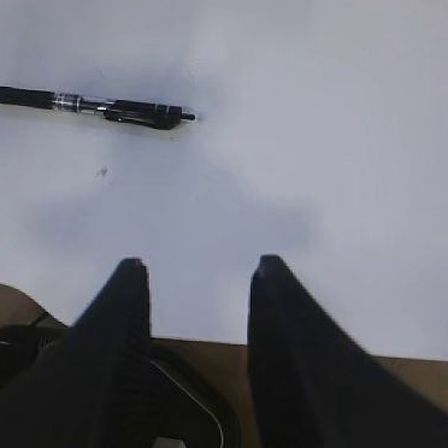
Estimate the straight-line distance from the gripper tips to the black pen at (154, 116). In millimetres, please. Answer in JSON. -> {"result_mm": 258}
